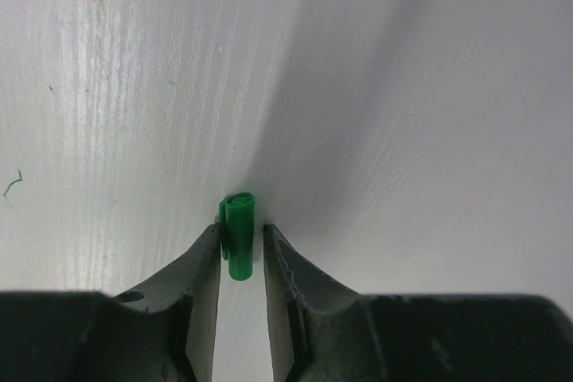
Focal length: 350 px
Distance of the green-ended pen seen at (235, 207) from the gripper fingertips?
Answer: Looks like 0.7 inches.
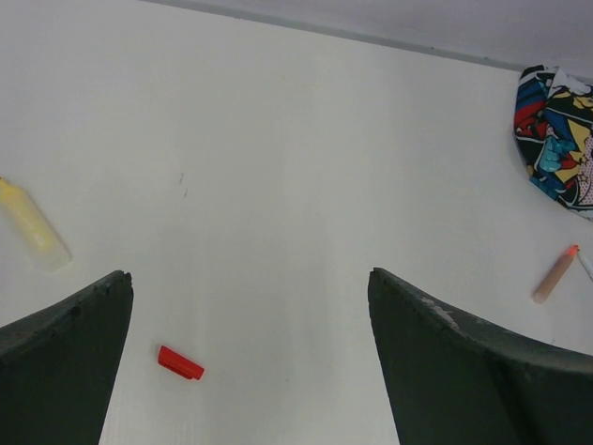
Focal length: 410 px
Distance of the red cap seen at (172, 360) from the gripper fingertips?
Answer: Looks like 8.8 inches.
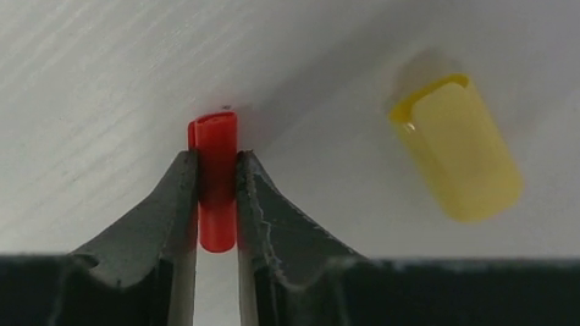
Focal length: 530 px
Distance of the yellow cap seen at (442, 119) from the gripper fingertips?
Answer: Looks like 2.4 inches.
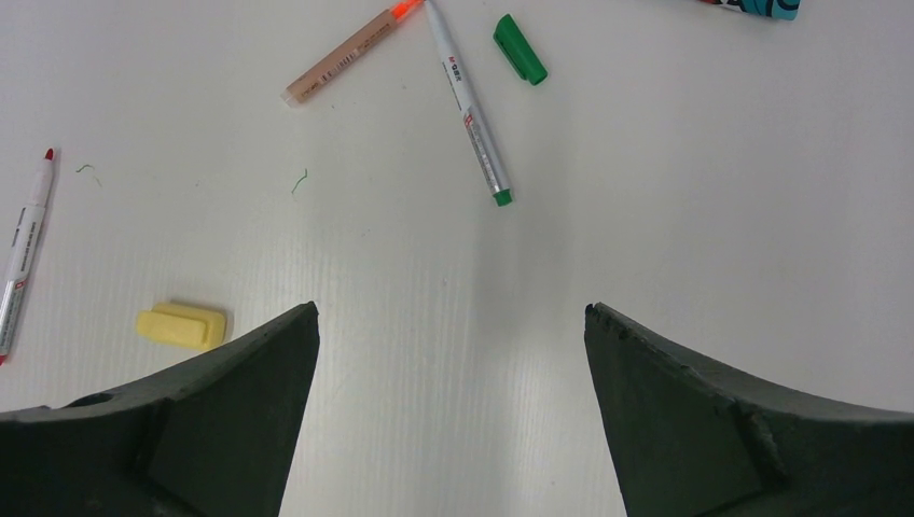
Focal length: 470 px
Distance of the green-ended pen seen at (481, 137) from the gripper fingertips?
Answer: Looks like 5.8 inches.
